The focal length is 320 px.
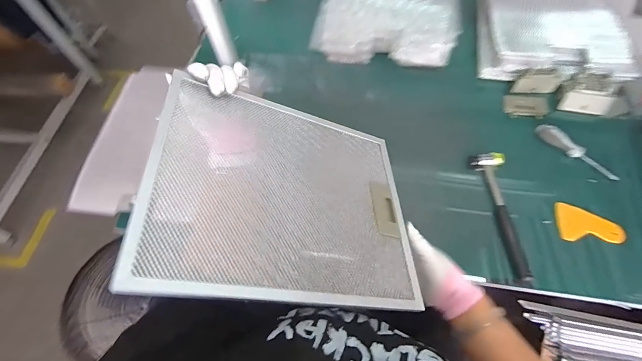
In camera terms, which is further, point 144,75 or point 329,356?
point 144,75

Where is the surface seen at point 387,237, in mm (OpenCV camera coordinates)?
(90, 77, 441)

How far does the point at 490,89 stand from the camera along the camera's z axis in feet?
2.558

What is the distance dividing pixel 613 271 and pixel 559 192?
0.249 meters

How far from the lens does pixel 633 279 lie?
640 mm

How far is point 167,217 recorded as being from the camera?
31.4 cm

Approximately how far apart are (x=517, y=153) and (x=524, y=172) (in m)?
0.062

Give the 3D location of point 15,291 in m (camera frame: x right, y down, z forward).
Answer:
(-1.344, 0.487, 1.427)

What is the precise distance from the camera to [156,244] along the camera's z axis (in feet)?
0.969

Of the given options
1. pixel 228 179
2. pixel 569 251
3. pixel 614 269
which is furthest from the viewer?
pixel 569 251

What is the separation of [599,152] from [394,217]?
673 mm

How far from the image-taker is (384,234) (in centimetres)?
44.0

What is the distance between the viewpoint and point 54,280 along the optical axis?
4.972 feet

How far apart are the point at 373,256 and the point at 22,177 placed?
1.772m

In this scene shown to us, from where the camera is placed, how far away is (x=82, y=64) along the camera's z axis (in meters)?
1.656

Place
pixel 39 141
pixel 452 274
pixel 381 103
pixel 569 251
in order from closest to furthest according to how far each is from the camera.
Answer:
pixel 452 274 < pixel 569 251 < pixel 381 103 < pixel 39 141

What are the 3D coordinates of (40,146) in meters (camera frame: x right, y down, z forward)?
(-1.351, -0.166, 1.565)

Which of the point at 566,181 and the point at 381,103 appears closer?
the point at 566,181

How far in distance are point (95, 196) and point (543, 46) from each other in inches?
39.10

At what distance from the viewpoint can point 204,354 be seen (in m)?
0.309

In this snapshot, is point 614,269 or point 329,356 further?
point 614,269

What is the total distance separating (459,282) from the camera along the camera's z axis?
446 millimetres

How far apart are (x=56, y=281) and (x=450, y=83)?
1.888 meters
